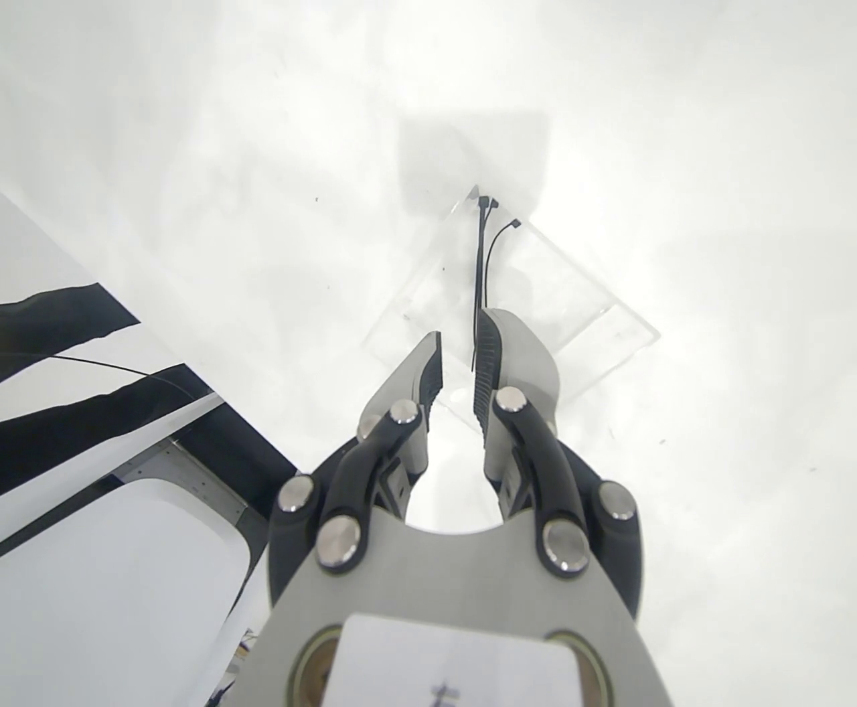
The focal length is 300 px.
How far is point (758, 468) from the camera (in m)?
0.170
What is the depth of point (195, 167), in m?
0.169
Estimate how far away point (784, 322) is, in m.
0.138
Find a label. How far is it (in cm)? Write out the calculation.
Location: (388, 661)
Endpoints: (334, 660), (576, 660)
Size in pixels = 576 - 334 = 242 px
Real size ~ 3.6 cm
Distance = focal length * real size / size in pixels = 300 * 3.6 / 242 = 4.5 cm
